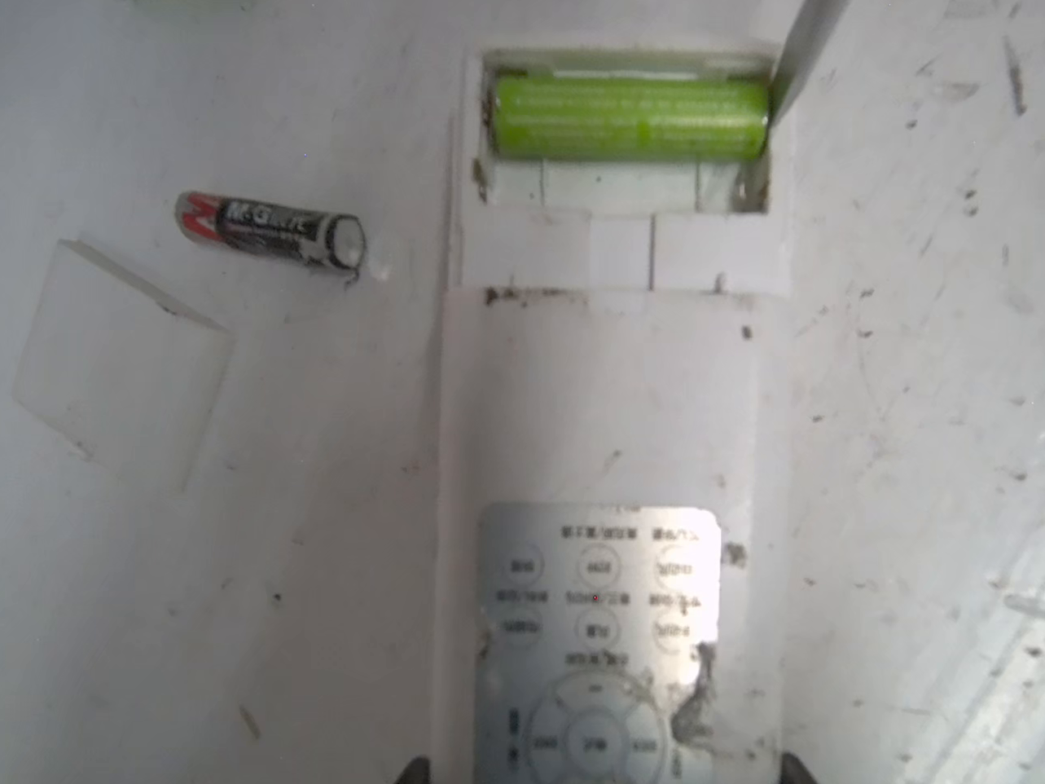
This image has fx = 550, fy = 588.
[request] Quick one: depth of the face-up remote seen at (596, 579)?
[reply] 7.8 cm
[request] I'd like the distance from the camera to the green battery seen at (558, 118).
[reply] 8.4 cm
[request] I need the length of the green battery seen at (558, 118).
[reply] 4.2 cm
